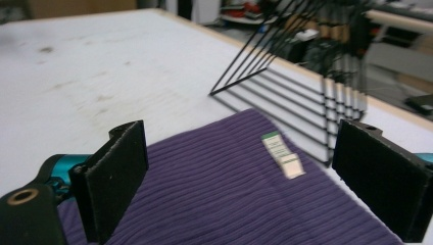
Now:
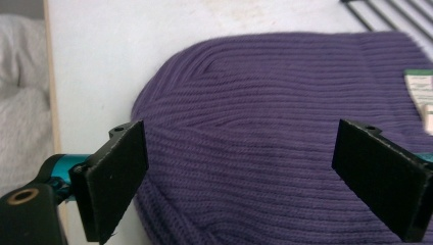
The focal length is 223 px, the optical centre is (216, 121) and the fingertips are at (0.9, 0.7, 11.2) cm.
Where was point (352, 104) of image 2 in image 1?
[231, 177]
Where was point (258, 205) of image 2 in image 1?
out of view
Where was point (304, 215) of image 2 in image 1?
out of view
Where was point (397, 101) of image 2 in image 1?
[263, 161]
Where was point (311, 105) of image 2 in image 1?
[199, 192]
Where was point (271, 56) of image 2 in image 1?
[156, 164]
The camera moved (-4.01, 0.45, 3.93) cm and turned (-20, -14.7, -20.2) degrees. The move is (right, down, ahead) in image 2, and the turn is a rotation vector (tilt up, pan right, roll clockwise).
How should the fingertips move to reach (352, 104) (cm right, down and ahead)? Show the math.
In image 1: (231, 177)
Lens distortion: small
Without the rotation = (231, 177) rotated by (20, 14.7, 20.2) degrees = (282, 112)
Disparity in x = 282 - 352 = -70 px
Pixels from centre = 282 - 216 = 66 px
Depth = (focal length * move right - pixels from centre * move ahead) / disparity = (223 * (-4.01) - 66 * 3.93) / (-70) = (-894.23 - 259.38) / (-70) = -1153.61 / (-70) = 16.5 cm
Right of the camera = (x - centre x) * depth / focal length = (352 - 216) * 16.5 / 223 = 10.1 cm
Down from the camera = (y - centre y) * depth / focal length = (104 - 121) * 16.5 / 223 = -1.3 cm
From the fingertips = (right, down, depth) - fingertips = (10.1, -1.3, 16.5) - (0.9, 0.7, 11.2) = (9.2, -2.0, 5.3) cm
Would the fingertips close on that exact spot? no
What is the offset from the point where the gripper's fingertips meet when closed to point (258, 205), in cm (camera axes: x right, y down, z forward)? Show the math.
In image 1: out of view, so can't triangulate
Estimated depth ~ 12.3 cm
Right of the camera = (x - centre x) * depth / focal length = (258 - 216) * 12.3 / 223 = 2.3 cm
Down from the camera = (y - centre y) * depth / focal length = (205 - 121) * 12.3 / 223 = 4.6 cm
From the fingertips = (right, down, depth) - fingertips = (2.3, 4.6, 12.3) - (0.9, 0.7, 11.2) = (1.4, 3.9, 1.1) cm
Would the fingertips close on that exact spot? no
